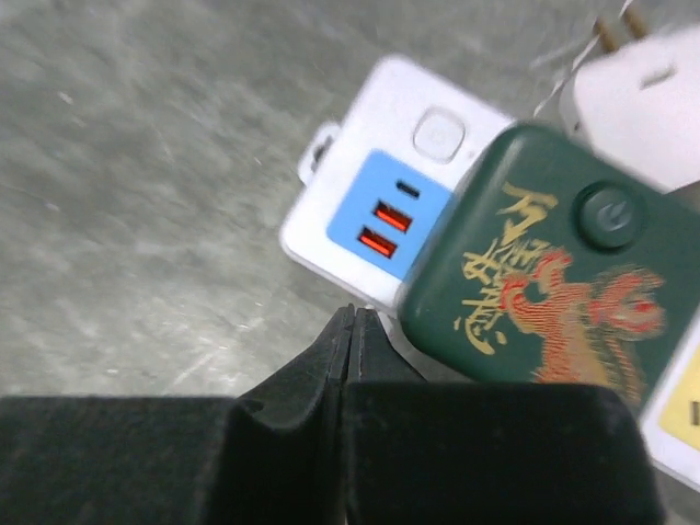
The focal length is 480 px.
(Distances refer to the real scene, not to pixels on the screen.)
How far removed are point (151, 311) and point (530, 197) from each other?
0.15 m

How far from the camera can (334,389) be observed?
0.276 ft

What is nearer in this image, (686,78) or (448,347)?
(448,347)

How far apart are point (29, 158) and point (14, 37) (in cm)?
5.0

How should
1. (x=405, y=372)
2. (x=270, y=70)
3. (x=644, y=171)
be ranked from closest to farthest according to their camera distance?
(x=405, y=372)
(x=644, y=171)
(x=270, y=70)

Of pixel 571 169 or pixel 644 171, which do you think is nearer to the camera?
pixel 571 169

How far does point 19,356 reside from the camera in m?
0.20

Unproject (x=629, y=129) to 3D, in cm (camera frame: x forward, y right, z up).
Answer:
(16.8, 10.3, 4.9)

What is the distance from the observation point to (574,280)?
9.7 cm

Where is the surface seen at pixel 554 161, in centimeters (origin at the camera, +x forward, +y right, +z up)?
(9.8, 4.3, 2.1)

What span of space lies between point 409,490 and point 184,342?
0.18 metres

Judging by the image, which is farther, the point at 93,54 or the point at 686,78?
the point at 93,54

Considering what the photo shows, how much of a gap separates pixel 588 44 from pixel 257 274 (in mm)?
162

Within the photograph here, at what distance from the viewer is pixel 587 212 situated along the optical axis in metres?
0.09

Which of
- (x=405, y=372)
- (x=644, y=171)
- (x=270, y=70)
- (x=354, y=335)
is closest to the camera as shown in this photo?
(x=405, y=372)

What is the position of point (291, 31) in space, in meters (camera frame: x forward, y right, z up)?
(0.193, -0.023, 0.094)

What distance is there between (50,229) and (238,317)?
3.31 inches

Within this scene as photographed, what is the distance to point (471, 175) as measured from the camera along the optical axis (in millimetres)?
111

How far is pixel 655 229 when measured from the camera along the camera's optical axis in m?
0.10

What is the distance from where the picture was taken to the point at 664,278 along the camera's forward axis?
96mm

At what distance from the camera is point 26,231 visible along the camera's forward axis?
7.77 inches

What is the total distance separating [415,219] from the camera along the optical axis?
0.515ft
